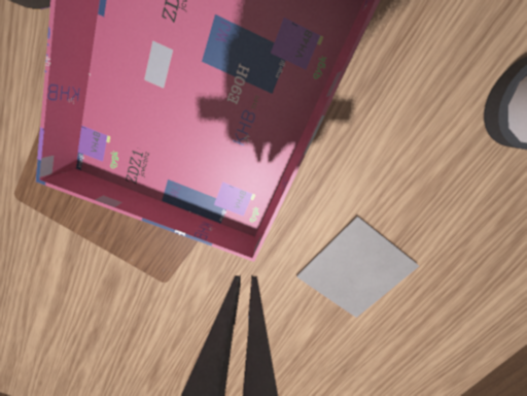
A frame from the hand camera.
> I need to point straight at the tray located at (191,106). How much left/right, how much up/down, in cm?
Left by 6.4 cm and up by 10.0 cm.
> I need to point straight at the point at (242,296). How much left/right, how much up/down, in cm?
Left by 2.0 cm and down by 14.5 cm.
> I need to point straight at the point at (370,60). How much left/right, how much up/down, in cm?
Right by 11.2 cm and up by 14.2 cm.
> I need to point straight at the point at (187,74). How much left/right, how much up/down, in cm?
Left by 6.5 cm and up by 12.9 cm.
> I want to know how far the point at (187,74) is from the camera. (in cm)
23.5 cm.
> Is the tile located at (356,267) on the left or right of the gripper as seen in the photo?
Right.
> Distance from the jaw tips to the tray located at (191,106) along the approach axis, in cm?
14.1 cm.
